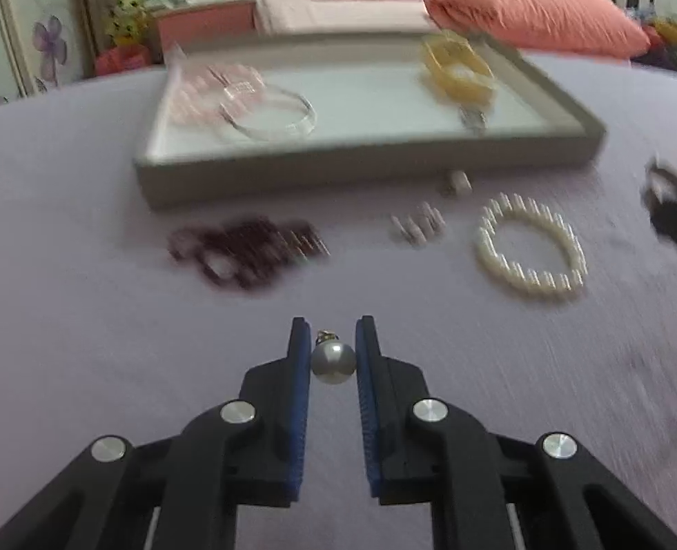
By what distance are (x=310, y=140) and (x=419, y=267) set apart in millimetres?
130

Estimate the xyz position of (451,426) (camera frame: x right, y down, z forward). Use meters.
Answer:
(0.020, 0.028, 0.071)

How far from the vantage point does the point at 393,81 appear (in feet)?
1.15

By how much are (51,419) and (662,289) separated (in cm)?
33.5

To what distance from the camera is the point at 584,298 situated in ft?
0.67

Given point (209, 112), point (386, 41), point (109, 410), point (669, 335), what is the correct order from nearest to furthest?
point (109, 410) → point (669, 335) → point (209, 112) → point (386, 41)

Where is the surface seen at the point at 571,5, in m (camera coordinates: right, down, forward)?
(0.768, -0.848, 1.014)

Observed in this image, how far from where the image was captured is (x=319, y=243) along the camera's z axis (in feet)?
0.73

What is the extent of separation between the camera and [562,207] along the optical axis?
25.0 centimetres

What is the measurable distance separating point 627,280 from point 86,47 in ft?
7.58

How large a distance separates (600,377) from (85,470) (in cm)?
20.4

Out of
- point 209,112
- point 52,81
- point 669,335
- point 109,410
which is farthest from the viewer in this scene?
point 52,81

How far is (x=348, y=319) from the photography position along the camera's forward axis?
195 millimetres

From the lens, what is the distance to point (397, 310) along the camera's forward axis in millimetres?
199

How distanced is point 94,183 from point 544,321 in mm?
290

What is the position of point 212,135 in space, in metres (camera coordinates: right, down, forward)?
(-0.092, -0.100, 0.287)

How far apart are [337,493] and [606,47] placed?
152.6 cm

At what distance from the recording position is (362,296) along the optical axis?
20.3 cm

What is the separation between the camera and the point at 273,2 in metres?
1.45

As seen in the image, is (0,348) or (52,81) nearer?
(0,348)

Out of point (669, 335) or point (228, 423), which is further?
point (669, 335)

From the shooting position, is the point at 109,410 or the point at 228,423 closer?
the point at 228,423

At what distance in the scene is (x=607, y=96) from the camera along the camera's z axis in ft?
1.25
